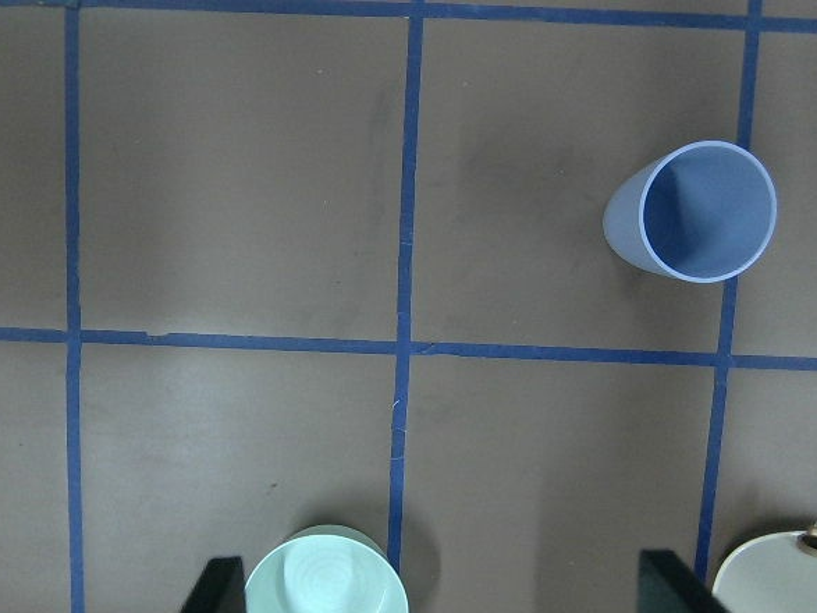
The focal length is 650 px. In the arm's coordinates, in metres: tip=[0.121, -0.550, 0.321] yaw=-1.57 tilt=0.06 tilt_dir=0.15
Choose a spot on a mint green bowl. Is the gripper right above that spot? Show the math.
Mint green bowl: at (327, 606)
Where the gripper would land: (411, 388)
Error right in the image ≈ -0.068 m
Error up in the image ≈ -0.170 m
Image right, in the arm's axes = (cos(yaw), sin(yaw)) = (cos(-1.57), sin(-1.57)) = (0.001, -1.000)
Image up, in the arm's axes = (-sin(yaw), cos(yaw)) = (1.000, 0.001)
Move = error right × image right + error up × image up = -0.068 × (0.001, -1.000) + (-0.170) × (1.000, 0.001) = (-0.170, 0.068) m
New position = tip + move = (0.121, -0.550) + (-0.170, 0.068) = (-0.049, -0.482) m
Distance to move = √((-0.170)² + 0.068²) = 0.183 m
Lined up (within 0.02 m)? 0.183 ≥ 0.02, so no
